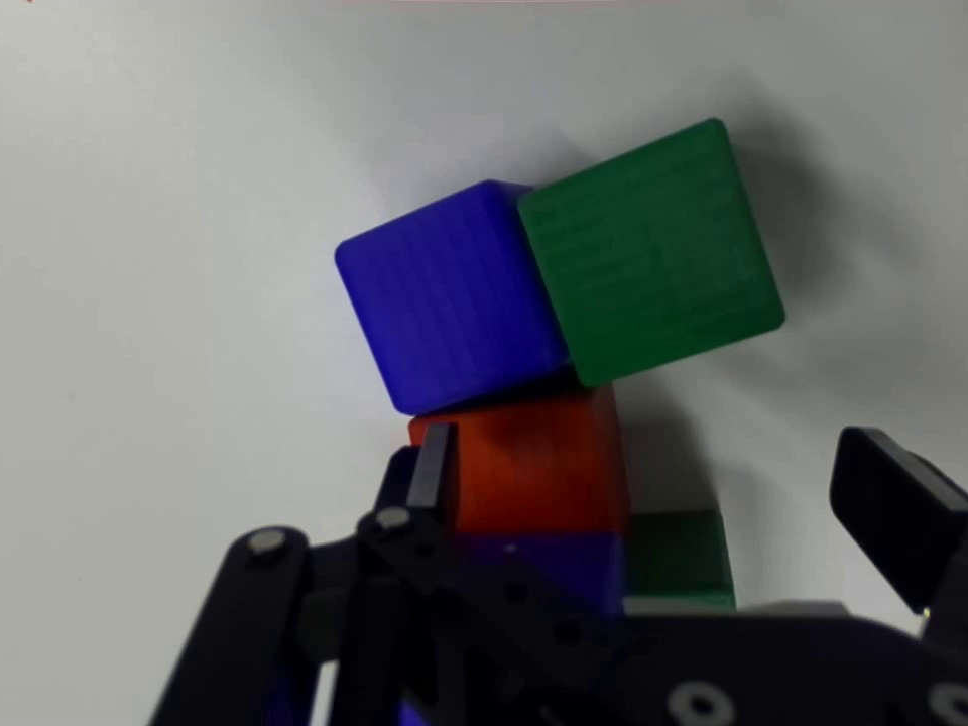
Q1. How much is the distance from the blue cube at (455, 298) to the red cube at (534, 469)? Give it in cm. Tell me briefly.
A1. I'd say 4.8 cm.

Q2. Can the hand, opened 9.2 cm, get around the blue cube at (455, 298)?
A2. yes

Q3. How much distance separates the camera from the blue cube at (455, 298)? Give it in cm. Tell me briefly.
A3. I'd say 17.4 cm.

